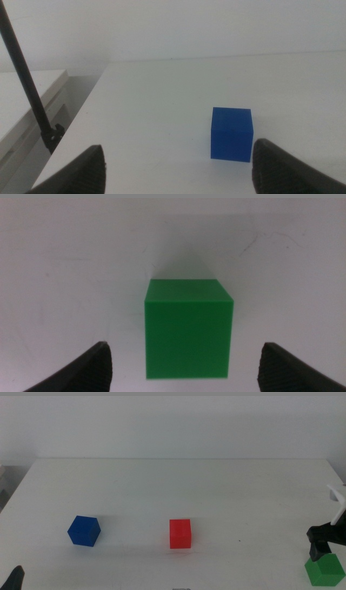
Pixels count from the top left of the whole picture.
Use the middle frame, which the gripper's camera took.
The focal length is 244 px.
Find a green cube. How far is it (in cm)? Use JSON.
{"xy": [188, 327], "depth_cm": 13.6}
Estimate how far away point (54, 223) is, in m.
0.16
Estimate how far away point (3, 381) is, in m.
0.20
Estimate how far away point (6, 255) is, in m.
0.17
